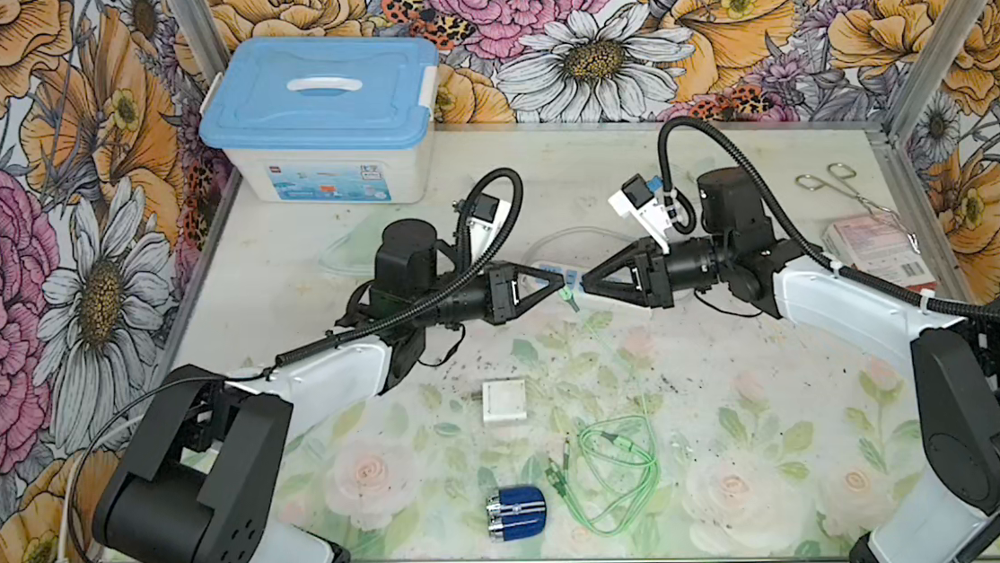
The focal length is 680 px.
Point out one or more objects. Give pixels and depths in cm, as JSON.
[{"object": "blue lid storage box", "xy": [301, 144], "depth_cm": 99.1}, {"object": "metal surgical scissors", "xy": [837, 172], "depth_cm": 117.5}]
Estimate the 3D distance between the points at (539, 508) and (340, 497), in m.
0.245
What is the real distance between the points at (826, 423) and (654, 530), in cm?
26.7
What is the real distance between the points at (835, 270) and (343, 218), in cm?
79.4
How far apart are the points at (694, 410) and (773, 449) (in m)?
0.107
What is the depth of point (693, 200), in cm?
113.4
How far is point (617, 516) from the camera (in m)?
0.822
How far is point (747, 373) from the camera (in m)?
0.944
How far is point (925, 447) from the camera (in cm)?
51.8
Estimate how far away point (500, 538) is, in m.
0.785
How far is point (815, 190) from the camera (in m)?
1.140
